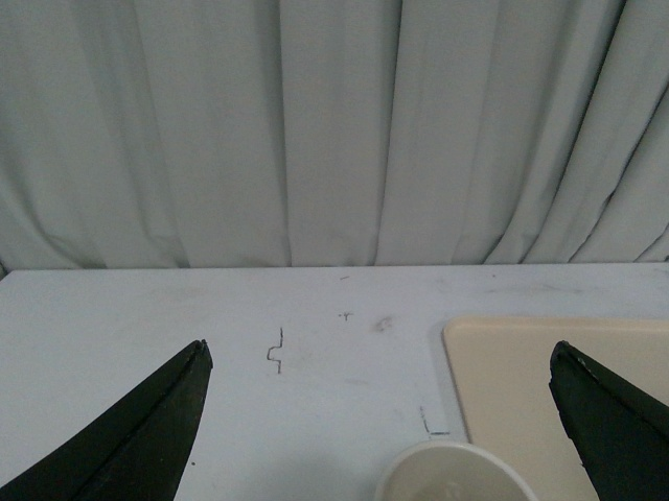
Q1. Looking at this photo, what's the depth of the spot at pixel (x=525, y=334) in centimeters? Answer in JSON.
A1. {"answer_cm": 48.9}

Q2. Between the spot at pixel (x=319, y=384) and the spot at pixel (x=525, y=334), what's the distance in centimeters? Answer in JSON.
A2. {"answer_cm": 25.2}

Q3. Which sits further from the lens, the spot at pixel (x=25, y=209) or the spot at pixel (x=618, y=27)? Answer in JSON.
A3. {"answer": "spot at pixel (x=25, y=209)"}

